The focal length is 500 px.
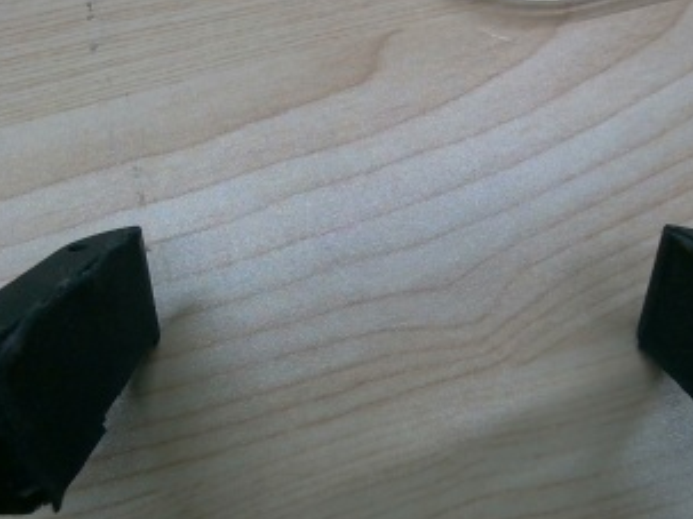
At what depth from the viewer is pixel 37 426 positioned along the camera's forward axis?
0.058 metres

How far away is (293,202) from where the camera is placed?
0.355 ft

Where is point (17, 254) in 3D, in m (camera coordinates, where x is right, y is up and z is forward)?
(-0.068, 0.001, 0.105)

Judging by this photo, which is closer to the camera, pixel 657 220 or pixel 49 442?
pixel 49 442

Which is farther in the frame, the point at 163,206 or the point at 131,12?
the point at 131,12

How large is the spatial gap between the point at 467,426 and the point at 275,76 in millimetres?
90

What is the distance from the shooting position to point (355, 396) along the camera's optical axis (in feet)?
0.307

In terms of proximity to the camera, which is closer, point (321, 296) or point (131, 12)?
point (321, 296)

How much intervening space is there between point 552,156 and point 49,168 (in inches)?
4.46

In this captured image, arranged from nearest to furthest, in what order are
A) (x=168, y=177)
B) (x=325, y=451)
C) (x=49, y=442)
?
1. (x=49, y=442)
2. (x=325, y=451)
3. (x=168, y=177)

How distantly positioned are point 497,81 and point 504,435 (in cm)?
8.2

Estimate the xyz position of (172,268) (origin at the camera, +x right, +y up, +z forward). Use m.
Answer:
(-0.036, -0.002, 0.103)

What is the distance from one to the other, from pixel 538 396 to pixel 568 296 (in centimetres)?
2.2

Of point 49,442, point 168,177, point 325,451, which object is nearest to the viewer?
point 49,442

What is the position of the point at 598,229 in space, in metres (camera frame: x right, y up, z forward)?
(0.054, 0.006, 0.105)

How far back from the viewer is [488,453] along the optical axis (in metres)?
0.089

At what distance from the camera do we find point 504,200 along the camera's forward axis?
108mm

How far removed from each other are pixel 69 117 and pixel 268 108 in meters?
0.046

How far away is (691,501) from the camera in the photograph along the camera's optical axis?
0.282ft

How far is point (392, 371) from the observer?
95 millimetres

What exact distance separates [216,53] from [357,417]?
93 millimetres

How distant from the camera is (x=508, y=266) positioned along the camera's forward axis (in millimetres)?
102

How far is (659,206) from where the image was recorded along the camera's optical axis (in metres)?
0.107
